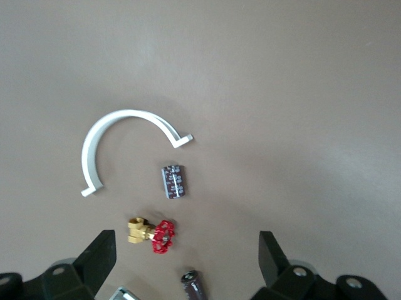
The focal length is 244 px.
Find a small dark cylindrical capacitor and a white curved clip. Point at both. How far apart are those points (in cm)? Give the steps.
Small dark cylindrical capacitor: pixel (174, 181), depth ≈ 36.3 cm
White curved clip: pixel (99, 129), depth ≈ 37.3 cm
Gap across the image ≈ 14.2 cm
Depth gap = 37.3 - 36.3 = 1.0 cm
Total distance = sqrt(gap across the image^2 + depth gap^2) = sqrt(14.2^2 + 1.0^2) = 14.2 cm
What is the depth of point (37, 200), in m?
0.430
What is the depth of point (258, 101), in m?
0.354
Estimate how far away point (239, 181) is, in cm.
37.5
